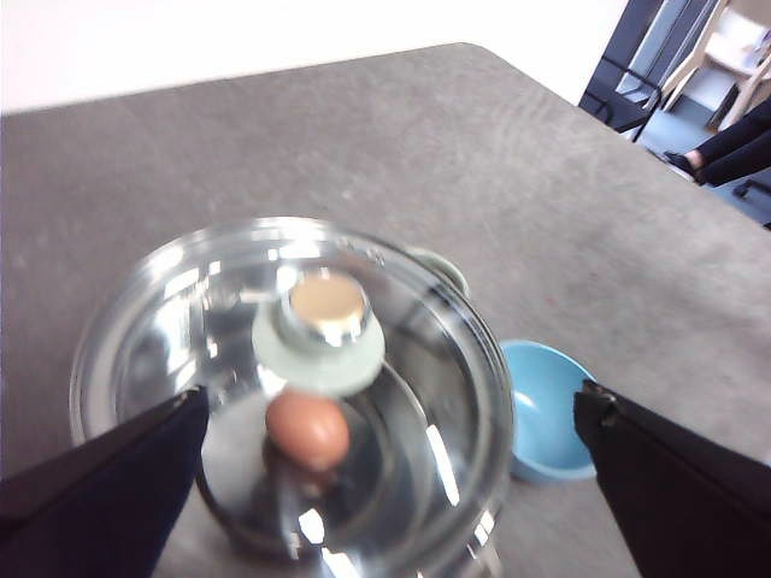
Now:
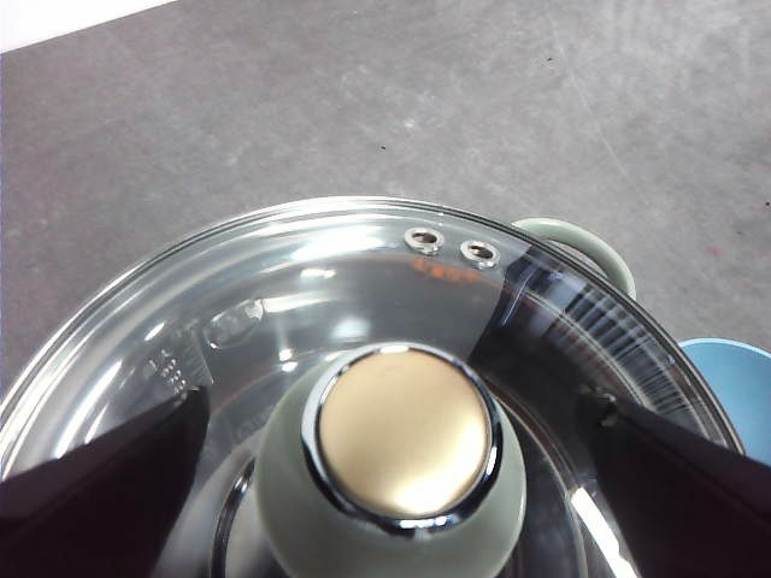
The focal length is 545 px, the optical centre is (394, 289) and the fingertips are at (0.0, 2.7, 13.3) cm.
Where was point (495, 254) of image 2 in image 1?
[385, 257]
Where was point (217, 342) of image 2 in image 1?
[211, 308]
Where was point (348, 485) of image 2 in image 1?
[303, 322]
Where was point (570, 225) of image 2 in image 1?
[440, 258]
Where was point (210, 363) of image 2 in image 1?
[206, 320]
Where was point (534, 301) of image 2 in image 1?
[410, 291]
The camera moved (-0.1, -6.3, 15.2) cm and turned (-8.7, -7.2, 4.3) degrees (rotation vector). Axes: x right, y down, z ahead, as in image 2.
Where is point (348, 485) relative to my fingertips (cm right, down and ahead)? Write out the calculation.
Same point in image 1: (303, 322)
Lens distortion: small
With the camera's turn undone = (303, 322) rotated by (8.7, 7.2, -4.3) degrees = (372, 243)
Parallax in y = 243 - 485 = -242 px
Pixels from centre = 243 - 289 = -46 px
Depth = (focal length * move down - pixels from centre * move ahead) / parallax = (545 * (-6.3) - (-46) * 15.2) / (-242) = (-3433.5 - (-699.2)) / (-242) = -2734.3 / (-242) = 11.3 cm
Right of the camera = (x - centre x) * depth / focal length = (348 - 394) * 11.3 / 545 = -1.0 cm
Down from the camera = (y - centre y) * depth / focal length = (485 - 289) * 11.3 / 545 = 4.1 cm
From the fingertips = (right, down, depth) - fingertips = (-1.0, 4.1, 11.3) - (0.0, 2.7, 13.3) = (-1.0, 1.4, -2.0) cm
Between the fingers? yes
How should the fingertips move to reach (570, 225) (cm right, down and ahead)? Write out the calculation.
Same point in image 1: (440, 258)
Lens distortion: small
With the camera's turn undone = (440, 258) rotated by (8.7, 7.2, -4.3) degrees = (506, 166)
Parallax in x = 506 - 570 = -64 px
Pixels from centre = 506 - 394 = 112 px
Depth = (focal length * move right - pixels from centre * move ahead) / parallax = (545 * (-0.1) - 112 * 15.2) / (-64) = (-54.5 - 1702.4) / (-64) = -1756.9 / (-64) = 27.5 cm
Right of the camera = (x - centre x) * depth / focal length = (570 - 394) * 27.5 / 545 = 8.9 cm
Down from the camera = (y - centre y) * depth / focal length = (225 - 289) * 27.5 / 545 = -3.2 cm
From the fingertips = (right, down, depth) - fingertips = (8.9, -3.2, 27.5) - (0.0, 2.7, 13.3) = (8.9, -5.9, 14.2) cm
Between the fingers? no
